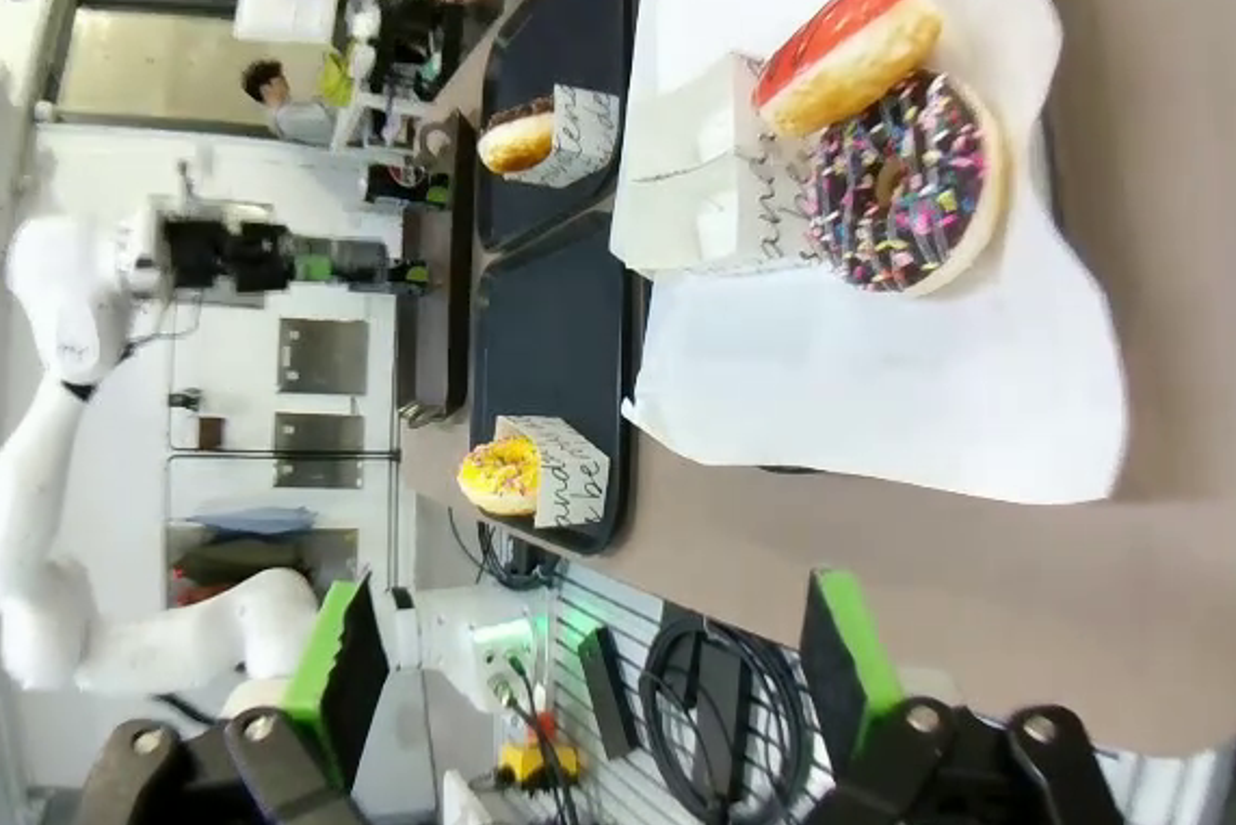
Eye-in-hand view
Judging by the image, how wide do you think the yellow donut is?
about 57 mm
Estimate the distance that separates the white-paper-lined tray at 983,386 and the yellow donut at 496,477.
about 399 mm
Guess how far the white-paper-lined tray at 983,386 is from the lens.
about 266 mm
